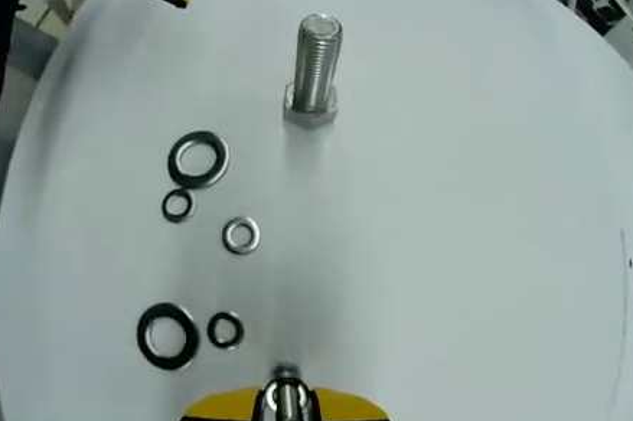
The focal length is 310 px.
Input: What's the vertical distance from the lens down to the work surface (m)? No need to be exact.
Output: approximately 0.15 m
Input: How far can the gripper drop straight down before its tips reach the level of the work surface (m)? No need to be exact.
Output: approximately 0.02 m
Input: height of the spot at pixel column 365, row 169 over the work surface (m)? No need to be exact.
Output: approximately 0.00 m
